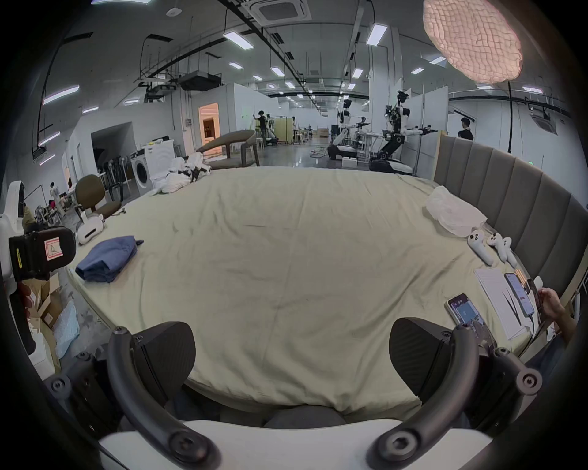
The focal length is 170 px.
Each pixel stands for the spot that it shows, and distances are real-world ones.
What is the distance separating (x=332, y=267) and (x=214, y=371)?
0.270m

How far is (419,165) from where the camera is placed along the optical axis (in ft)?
8.660

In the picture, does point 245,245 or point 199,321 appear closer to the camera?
point 199,321

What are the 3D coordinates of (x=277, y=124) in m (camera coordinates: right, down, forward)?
(-0.673, -4.523, 6.206)

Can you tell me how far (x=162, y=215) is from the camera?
21.77 inches

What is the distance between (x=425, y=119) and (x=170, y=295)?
3909mm

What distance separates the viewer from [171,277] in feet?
0.980

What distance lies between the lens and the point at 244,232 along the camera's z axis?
1.435 ft

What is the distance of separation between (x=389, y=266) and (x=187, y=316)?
1.283 ft

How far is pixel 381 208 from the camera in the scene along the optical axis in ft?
1.807

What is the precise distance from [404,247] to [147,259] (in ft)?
2.140

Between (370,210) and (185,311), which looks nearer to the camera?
(185,311)

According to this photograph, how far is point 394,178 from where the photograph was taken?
2.989 feet

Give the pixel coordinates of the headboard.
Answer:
(509,191)

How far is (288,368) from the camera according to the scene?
179mm

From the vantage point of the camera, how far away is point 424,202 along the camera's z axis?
61.3 centimetres

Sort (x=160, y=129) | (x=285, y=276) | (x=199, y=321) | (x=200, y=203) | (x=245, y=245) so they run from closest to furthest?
(x=199, y=321) < (x=285, y=276) < (x=245, y=245) < (x=200, y=203) < (x=160, y=129)

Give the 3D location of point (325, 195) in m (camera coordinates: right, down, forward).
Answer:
(0.118, -0.148, 0.636)
